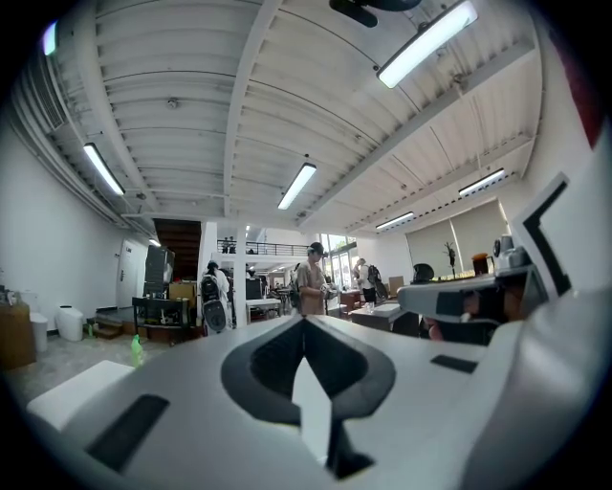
What's the depth of the point at (243, 298) in this frame, in meters?
Answer:
2.77 metres
From the camera, how far is the point at (352, 297), in meters?
Answer:
3.64 metres
How far does the camera sit from the point at (328, 143), in meters?
Answer:
1.66 metres
How far does the camera sit from the point at (189, 330), in meters?
Answer:
2.06 metres
Measure how much further back the point at (400, 206) is relative to the point at (346, 185). Measure in meters.
Answer:
0.93 metres
